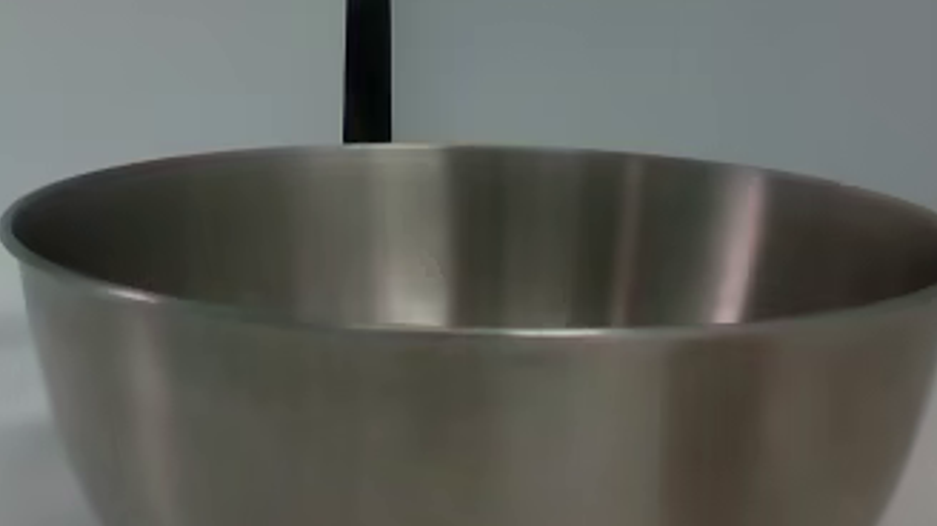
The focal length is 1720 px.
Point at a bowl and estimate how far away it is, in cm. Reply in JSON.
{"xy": [441, 421], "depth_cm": 30.3}
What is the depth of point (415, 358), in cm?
30.0
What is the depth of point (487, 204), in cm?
49.5
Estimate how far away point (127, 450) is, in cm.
33.9
